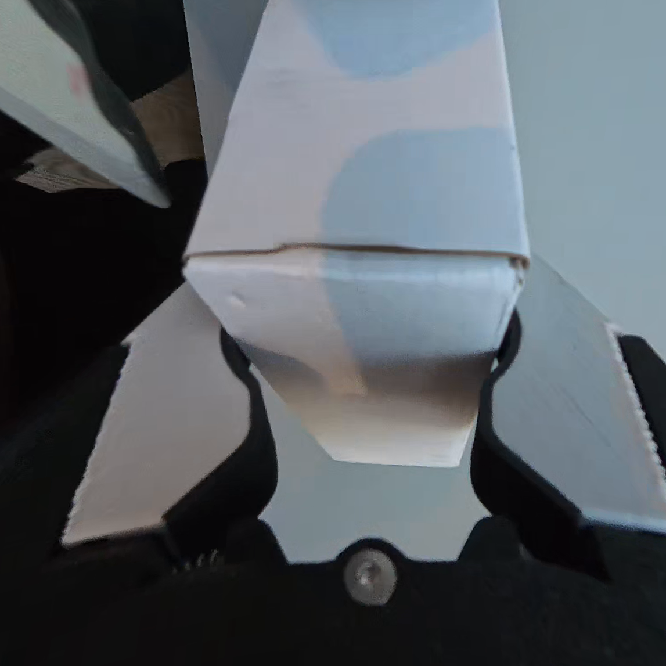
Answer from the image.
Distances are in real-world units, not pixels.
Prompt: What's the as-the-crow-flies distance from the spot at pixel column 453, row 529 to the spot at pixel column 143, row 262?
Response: 13.6 in

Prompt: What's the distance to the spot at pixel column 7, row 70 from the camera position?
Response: 2.9 in

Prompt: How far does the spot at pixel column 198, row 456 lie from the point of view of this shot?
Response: 2.9 in

